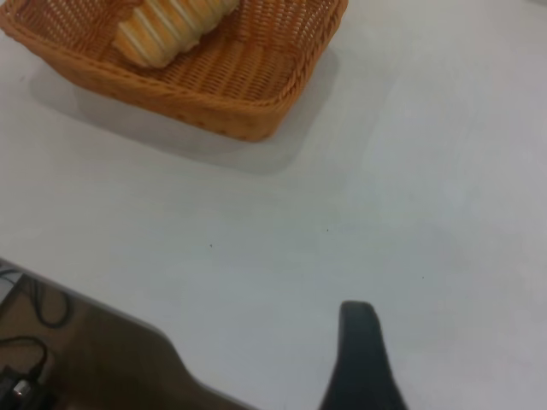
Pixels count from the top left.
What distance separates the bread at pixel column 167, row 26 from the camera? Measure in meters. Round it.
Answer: around 0.52 m
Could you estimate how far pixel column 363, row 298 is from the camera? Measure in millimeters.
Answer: around 448 mm
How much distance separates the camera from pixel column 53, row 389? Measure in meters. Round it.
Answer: around 1.19 m
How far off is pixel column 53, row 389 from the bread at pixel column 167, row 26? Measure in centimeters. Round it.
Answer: around 98 cm
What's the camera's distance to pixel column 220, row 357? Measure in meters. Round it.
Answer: around 0.42 m
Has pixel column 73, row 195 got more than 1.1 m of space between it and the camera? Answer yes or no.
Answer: no
